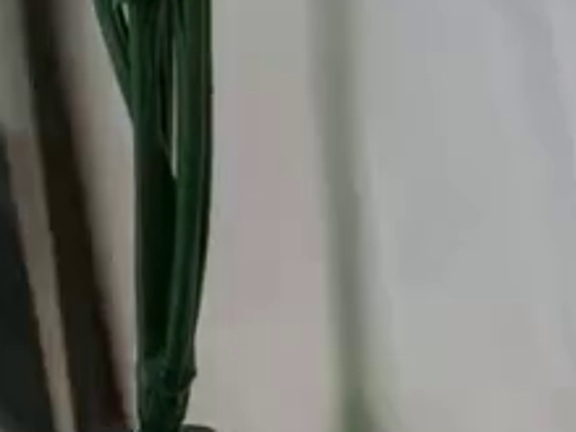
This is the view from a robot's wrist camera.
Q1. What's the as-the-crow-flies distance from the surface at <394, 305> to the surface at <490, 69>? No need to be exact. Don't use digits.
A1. eight centimetres

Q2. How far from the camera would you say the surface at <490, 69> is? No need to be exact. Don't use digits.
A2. twenty-nine centimetres

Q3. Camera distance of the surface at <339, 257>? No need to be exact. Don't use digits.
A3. thirty-two centimetres

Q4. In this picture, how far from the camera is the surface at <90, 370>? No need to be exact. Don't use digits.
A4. thirty-seven centimetres

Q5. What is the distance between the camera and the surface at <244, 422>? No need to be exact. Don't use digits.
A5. thirty-four centimetres

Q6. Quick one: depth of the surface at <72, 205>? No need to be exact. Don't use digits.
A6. thirty-eight centimetres

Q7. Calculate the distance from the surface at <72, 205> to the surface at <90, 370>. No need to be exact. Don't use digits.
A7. seven centimetres

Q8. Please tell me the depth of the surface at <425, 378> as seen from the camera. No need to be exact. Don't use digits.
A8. thirty centimetres

